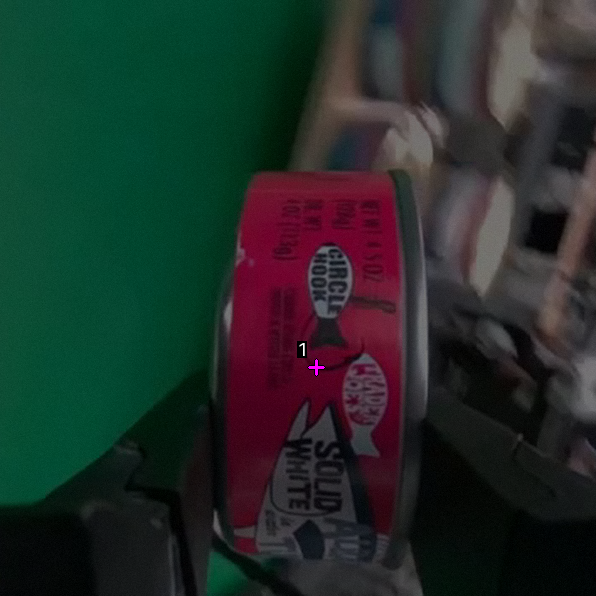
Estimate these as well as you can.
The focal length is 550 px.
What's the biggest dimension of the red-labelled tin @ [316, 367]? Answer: Best guess, 68 mm.
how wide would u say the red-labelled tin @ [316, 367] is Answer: I'd estimate 33 mm.
